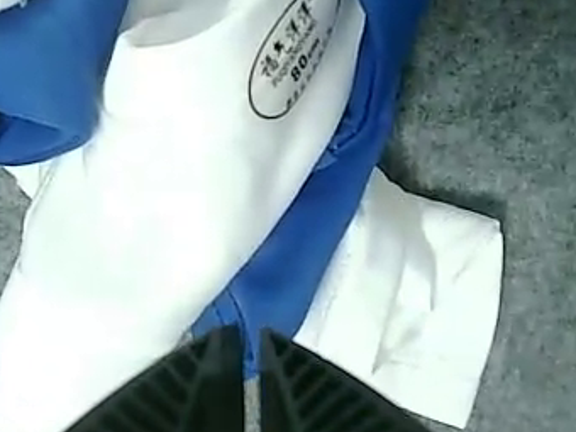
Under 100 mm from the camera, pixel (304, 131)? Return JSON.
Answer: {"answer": false}
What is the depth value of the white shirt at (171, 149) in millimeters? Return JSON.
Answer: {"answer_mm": 168}
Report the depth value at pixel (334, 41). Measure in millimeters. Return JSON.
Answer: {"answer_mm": 175}
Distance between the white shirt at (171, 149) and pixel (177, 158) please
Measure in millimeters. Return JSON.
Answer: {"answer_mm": 2}
